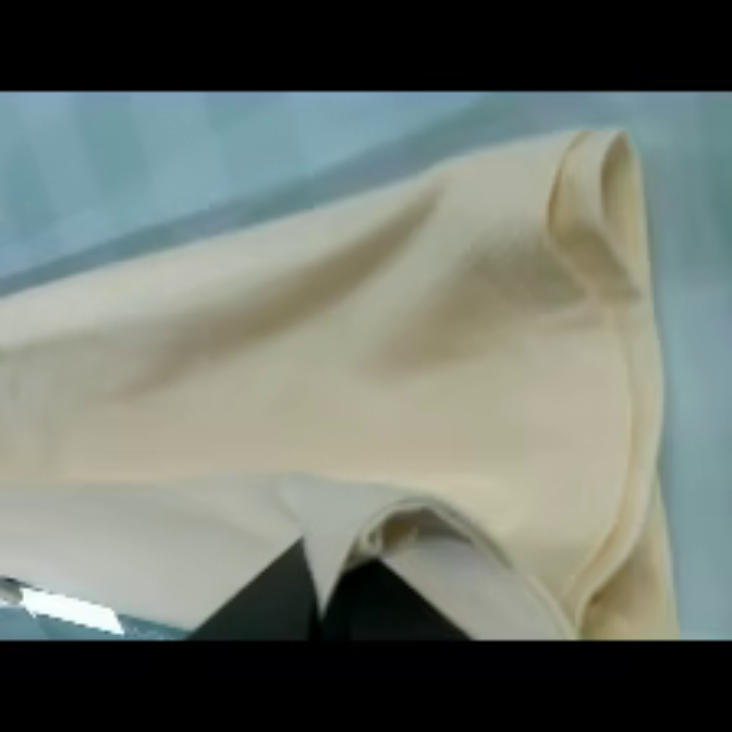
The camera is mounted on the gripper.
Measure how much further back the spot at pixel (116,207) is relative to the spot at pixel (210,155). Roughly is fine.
0.05 m.

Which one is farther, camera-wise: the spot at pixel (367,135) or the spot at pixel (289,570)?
The spot at pixel (367,135).

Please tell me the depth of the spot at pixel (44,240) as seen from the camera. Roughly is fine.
0.38 m.

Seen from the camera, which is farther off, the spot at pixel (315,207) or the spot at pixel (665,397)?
The spot at pixel (315,207).

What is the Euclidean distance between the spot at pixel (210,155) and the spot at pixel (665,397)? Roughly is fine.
0.18 m.

